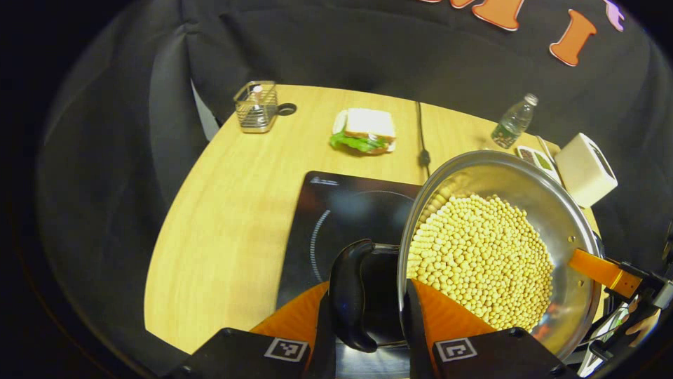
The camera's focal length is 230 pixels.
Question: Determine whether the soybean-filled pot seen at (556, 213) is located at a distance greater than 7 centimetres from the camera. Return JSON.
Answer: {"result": true}

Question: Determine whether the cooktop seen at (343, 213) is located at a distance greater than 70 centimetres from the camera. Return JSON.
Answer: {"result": false}

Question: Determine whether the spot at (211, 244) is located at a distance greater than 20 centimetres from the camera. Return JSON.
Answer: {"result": true}

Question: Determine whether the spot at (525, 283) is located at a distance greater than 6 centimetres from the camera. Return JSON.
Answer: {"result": true}

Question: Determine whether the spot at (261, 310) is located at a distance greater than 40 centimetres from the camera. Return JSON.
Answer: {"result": false}

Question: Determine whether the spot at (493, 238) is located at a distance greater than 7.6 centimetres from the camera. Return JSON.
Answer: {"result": true}

